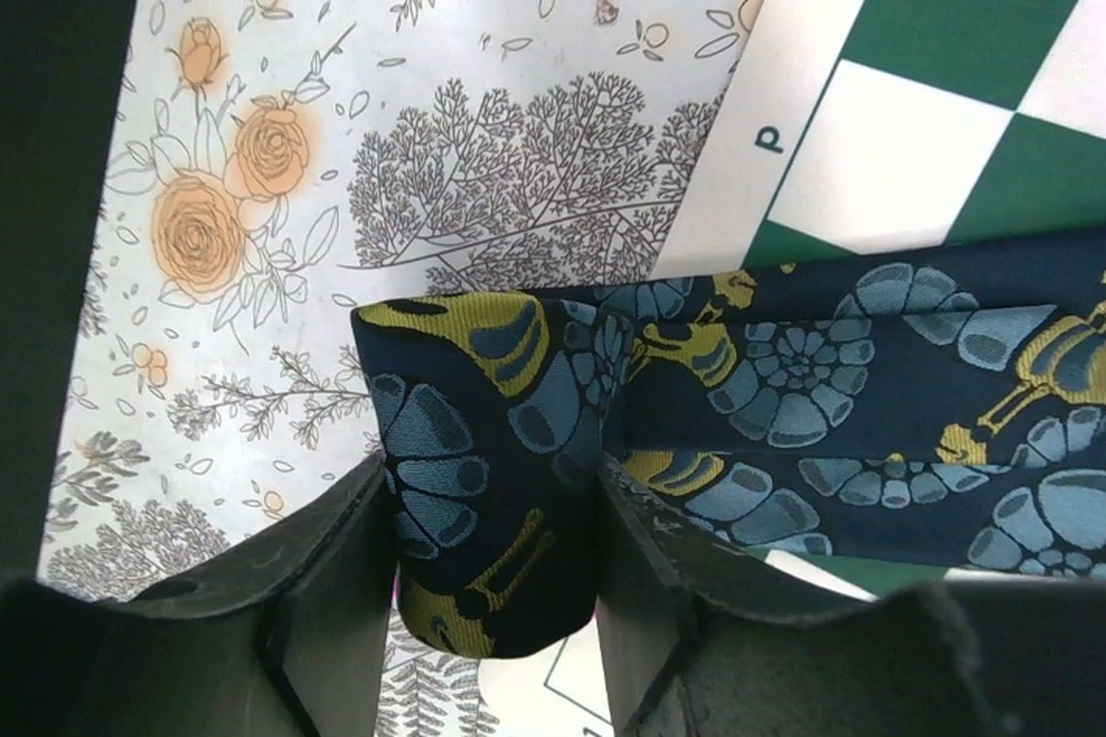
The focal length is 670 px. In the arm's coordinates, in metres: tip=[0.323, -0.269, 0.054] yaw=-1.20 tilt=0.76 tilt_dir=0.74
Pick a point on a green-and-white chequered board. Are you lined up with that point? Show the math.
Green-and-white chequered board: pixel (932, 123)
Going straight down, the gripper lands at: (493, 464)
Offset right in the picture ~ 0.088 m
Offset up in the picture ~ 0.074 m
Picture right, in the arm's axes = (cos(yaw), sin(yaw)) = (cos(-1.20), sin(-1.20)) = (0.362, -0.932)
Picture up, in the arm's axes = (-sin(yaw), cos(yaw)) = (0.932, 0.362)
Move = offset right * picture right + offset up * picture up = 0.088 * (0.362, -0.932) + 0.074 * (0.932, 0.362) = (0.101, -0.055) m
New position = tip + move = (0.323, -0.269) + (0.101, -0.055) = (0.424, -0.324) m
Distance to move = sqrt(0.101**2 + (-0.055)**2) = 0.115 m
Lined up (within 0.02 m)? 0.115 >= 0.02, so no
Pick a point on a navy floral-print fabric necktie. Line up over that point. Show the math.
Navy floral-print fabric necktie: pixel (881, 405)
Going straight down, the gripper lands at: (493, 464)
Offset right in the picture ~ 0.081 m
Offset up in the picture ~ 0.013 m
Picture right, in the arm's axes = (cos(yaw), sin(yaw)) = (cos(-1.20), sin(-1.20)) = (0.362, -0.932)
Picture up, in the arm's axes = (-sin(yaw), cos(yaw)) = (0.932, 0.362)
Move = offset right * picture right + offset up * picture up = 0.081 * (0.362, -0.932) + 0.013 * (0.932, 0.362) = (0.041, -0.071) m
New position = tip + move = (0.323, -0.269) + (0.041, -0.071) = (0.364, -0.340) m
Distance to move = sqrt(0.041**2 + (-0.071)**2) = 0.082 m
Lined up to begin with (within 0.02 m)? 0.082 >= 0.02, so no
